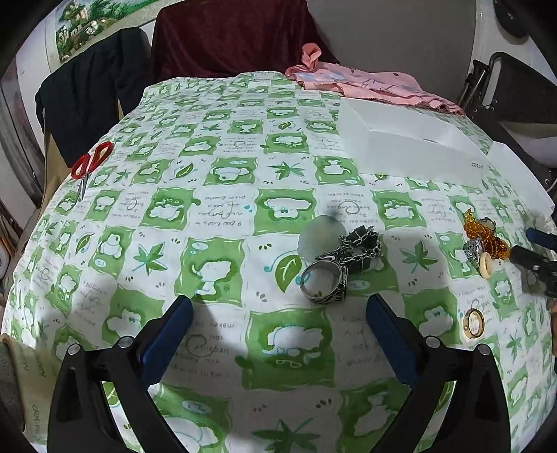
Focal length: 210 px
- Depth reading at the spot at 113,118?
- About 0.506 meters
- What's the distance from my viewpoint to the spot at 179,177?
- About 0.179 meters
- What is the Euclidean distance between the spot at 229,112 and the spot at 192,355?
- About 0.305 meters
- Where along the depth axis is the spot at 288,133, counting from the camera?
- About 0.224 meters
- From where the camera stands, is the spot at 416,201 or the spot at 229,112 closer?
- The spot at 416,201
